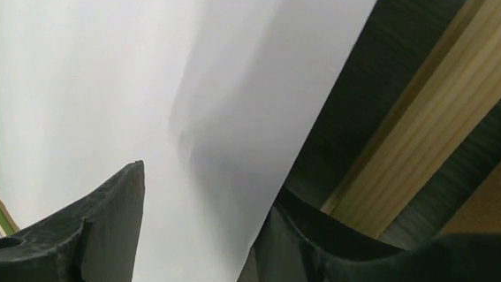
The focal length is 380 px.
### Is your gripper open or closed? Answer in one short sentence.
My gripper is open, with its two dark fingers apart.

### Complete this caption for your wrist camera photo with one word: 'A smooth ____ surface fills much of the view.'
White

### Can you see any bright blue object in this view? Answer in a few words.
No, nothing bright blue.

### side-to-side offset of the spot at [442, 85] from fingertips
6.5 cm to the right

